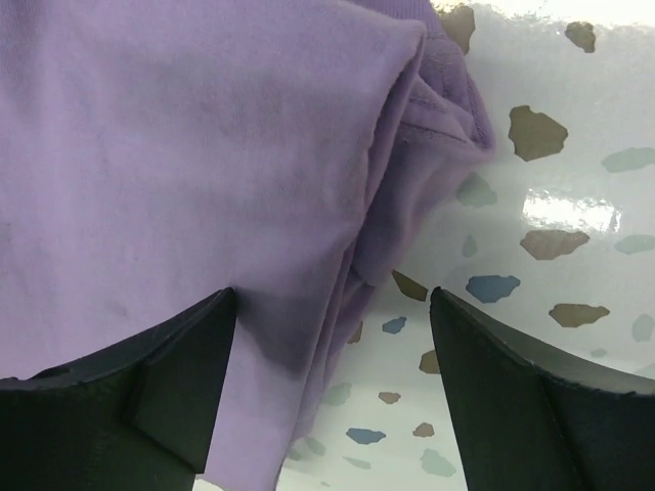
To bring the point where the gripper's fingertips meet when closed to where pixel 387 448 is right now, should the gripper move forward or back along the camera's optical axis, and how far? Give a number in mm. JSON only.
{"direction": "forward", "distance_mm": 51}

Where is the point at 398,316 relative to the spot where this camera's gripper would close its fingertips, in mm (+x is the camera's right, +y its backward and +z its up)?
(27, -17, -9)

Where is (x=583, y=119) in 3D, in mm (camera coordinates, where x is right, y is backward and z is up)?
(75, -121, 40)

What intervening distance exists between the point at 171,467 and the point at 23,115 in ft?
0.413

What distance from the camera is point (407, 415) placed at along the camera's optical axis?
188 mm

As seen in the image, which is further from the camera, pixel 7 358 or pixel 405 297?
pixel 7 358

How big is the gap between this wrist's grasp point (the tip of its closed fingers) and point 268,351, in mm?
29

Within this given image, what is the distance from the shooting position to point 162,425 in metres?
0.087

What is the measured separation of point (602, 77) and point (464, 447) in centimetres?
11.4

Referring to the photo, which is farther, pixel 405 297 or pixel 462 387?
pixel 405 297

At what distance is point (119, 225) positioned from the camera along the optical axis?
0.145 metres

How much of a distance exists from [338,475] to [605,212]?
7.19 inches

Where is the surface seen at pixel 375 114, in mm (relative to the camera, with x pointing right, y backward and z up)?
(8, -81, 28)

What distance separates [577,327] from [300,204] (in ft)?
0.380

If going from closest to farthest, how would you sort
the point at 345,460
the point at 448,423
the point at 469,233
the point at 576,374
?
the point at 576,374 → the point at 469,233 → the point at 448,423 → the point at 345,460

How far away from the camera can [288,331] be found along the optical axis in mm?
133

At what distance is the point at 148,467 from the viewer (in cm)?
8.2

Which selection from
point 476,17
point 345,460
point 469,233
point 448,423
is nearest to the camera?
point 476,17

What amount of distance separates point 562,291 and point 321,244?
93 mm

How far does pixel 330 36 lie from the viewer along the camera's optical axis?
0.254 feet

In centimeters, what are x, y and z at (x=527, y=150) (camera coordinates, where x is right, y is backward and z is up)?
(6.2, -12.9, 3.2)

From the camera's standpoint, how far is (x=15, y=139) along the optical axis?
0.141 metres

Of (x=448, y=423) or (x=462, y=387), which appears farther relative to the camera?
(x=448, y=423)

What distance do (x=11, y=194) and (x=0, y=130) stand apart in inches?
1.01

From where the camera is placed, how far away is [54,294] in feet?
0.566

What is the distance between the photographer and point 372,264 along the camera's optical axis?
13.0 centimetres

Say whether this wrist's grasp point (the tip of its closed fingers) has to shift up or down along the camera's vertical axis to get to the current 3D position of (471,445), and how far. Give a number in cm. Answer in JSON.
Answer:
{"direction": "down", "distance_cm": 3.4}
